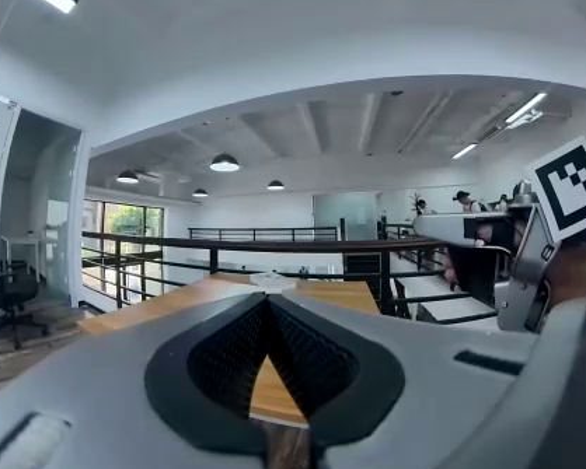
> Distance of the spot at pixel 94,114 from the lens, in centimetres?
roughly 184.1cm
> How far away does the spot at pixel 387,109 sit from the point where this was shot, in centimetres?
roughly 427.4cm
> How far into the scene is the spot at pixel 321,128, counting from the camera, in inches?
roughly 205.8in
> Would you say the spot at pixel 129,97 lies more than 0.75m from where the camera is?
yes
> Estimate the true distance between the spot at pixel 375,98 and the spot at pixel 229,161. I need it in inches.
roughly 126.6in
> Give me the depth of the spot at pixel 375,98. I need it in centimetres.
roughly 367.1cm
